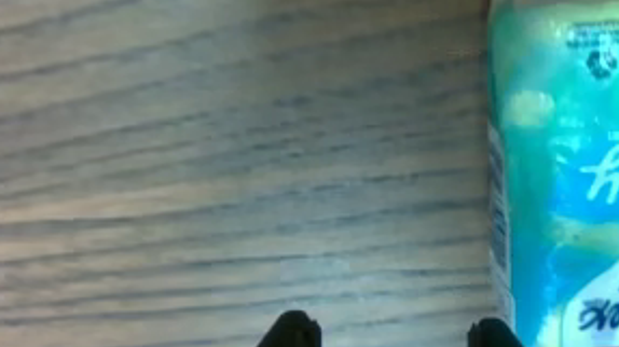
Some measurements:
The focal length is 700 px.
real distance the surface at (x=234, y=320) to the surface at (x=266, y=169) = 4.2 cm
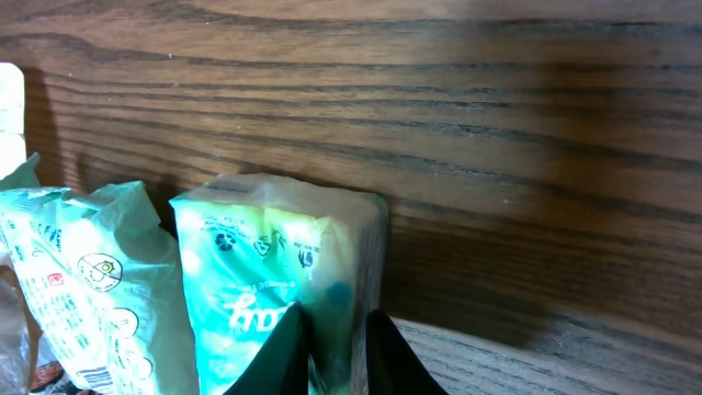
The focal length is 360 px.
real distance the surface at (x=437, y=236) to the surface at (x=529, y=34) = 4.9 cm
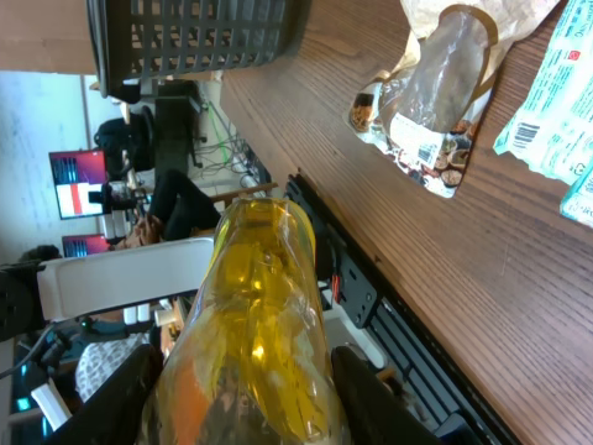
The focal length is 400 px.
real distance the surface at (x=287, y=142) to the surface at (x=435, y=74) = 36.0 cm
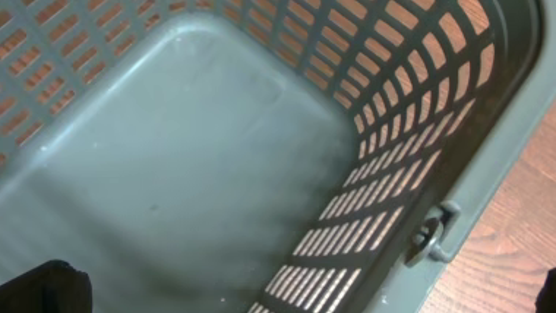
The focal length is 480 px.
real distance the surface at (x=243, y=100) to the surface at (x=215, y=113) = 3.0 cm
